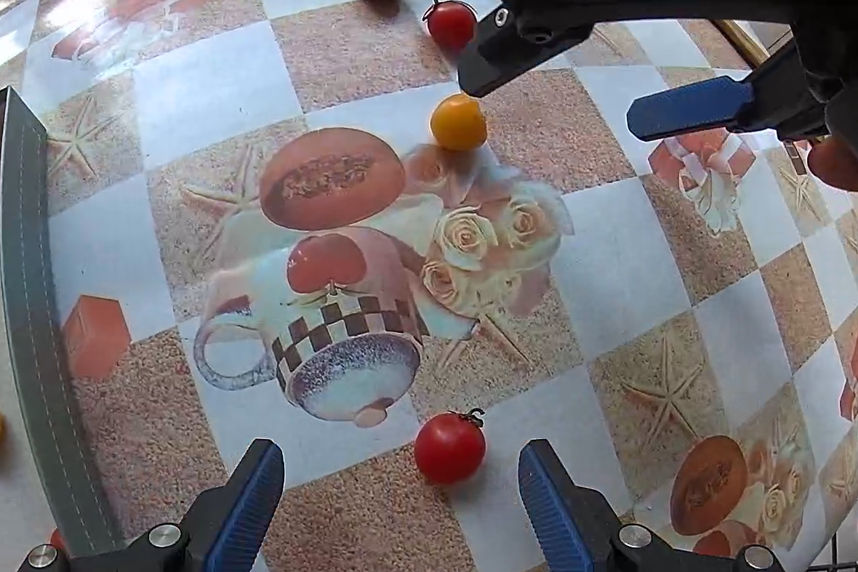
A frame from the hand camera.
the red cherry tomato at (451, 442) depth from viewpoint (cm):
13
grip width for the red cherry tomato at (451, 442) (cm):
2
